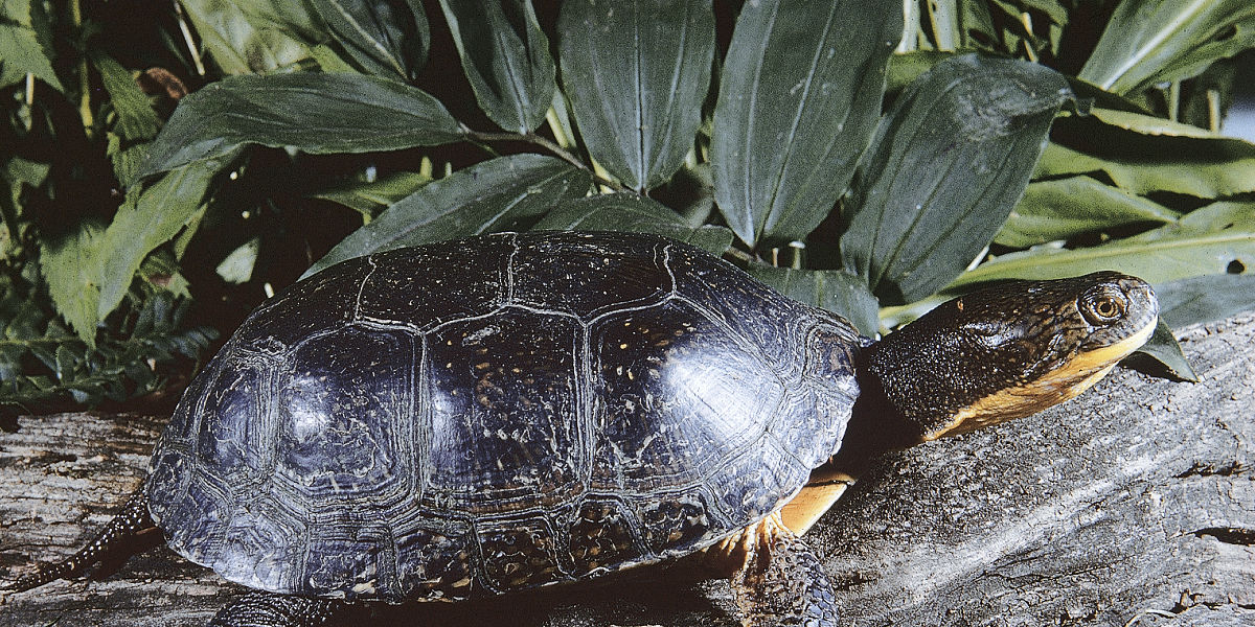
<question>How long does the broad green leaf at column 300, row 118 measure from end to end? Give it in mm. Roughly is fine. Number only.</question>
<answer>91</answer>
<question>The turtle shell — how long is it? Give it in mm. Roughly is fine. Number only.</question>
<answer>190</answer>
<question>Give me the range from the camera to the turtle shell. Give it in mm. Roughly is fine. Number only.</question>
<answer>226</answer>
